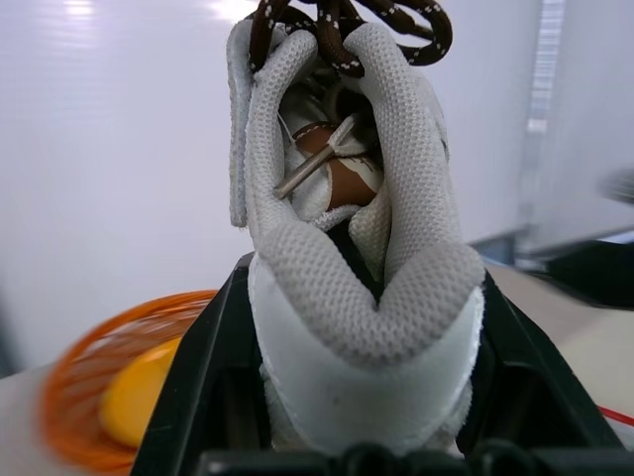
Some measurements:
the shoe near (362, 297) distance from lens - 60mm
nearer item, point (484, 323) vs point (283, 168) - Point (484, 323)
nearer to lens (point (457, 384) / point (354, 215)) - Point (457, 384)
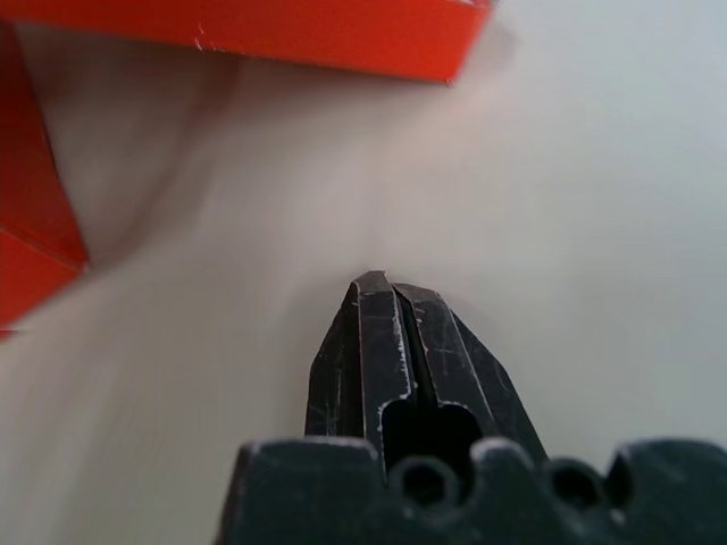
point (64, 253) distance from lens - 110mm
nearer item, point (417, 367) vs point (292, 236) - Point (417, 367)
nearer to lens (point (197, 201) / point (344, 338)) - Point (344, 338)
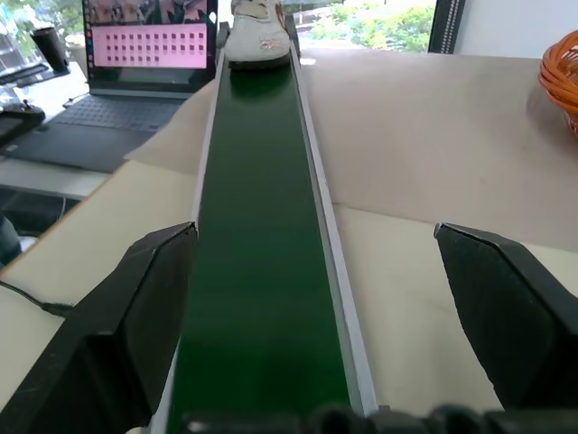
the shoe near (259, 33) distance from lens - 404mm
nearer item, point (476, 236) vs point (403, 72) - Point (476, 236)
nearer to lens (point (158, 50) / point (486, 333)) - Point (486, 333)
